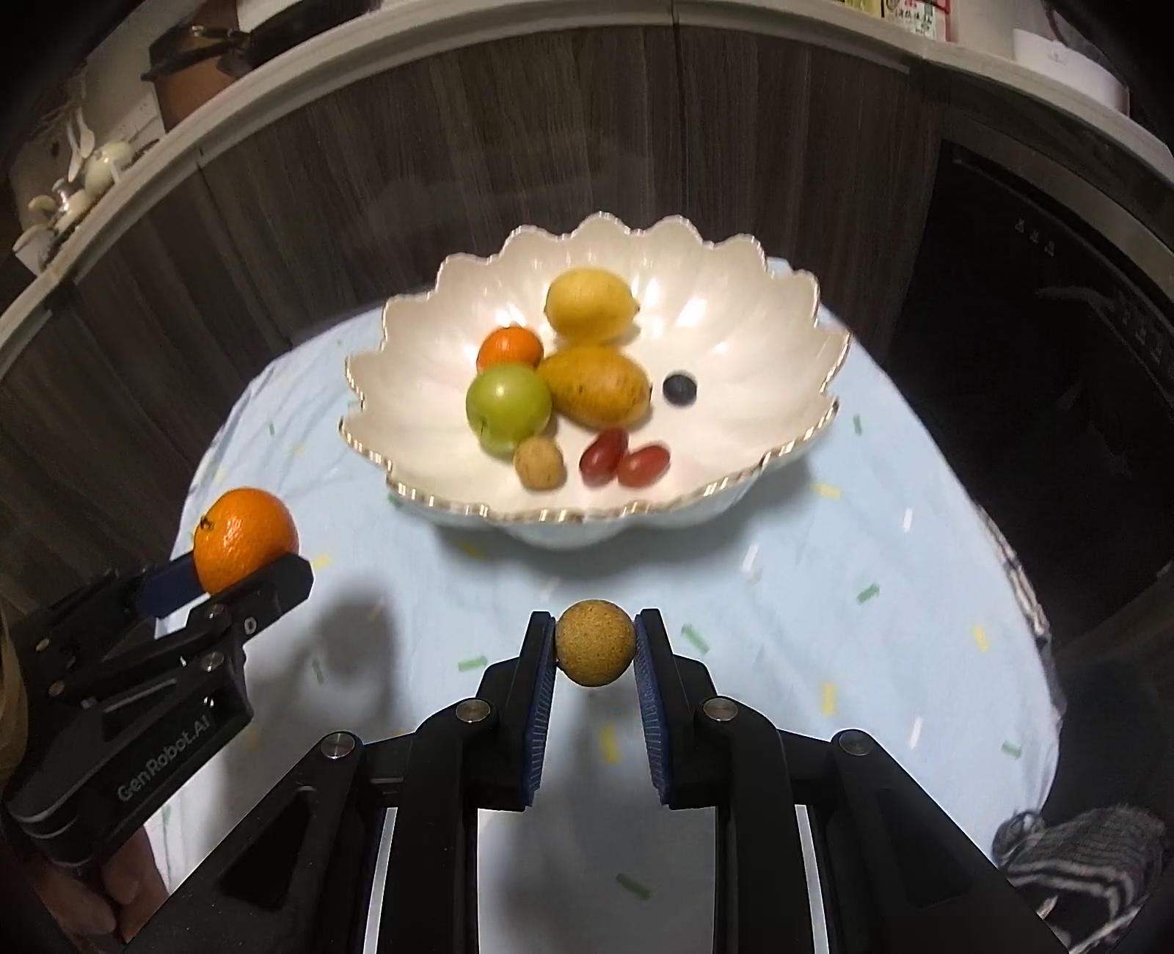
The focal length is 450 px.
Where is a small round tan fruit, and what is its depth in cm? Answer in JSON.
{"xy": [595, 643], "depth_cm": 10.9}
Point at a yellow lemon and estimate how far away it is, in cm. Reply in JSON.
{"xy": [589, 305], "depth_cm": 27.1}
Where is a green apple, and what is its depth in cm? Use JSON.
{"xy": [508, 404], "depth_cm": 23.0}
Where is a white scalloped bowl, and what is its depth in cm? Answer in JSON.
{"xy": [756, 309], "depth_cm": 27.0}
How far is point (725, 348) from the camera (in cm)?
28.8
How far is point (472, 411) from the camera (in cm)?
23.7
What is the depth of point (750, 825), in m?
0.05
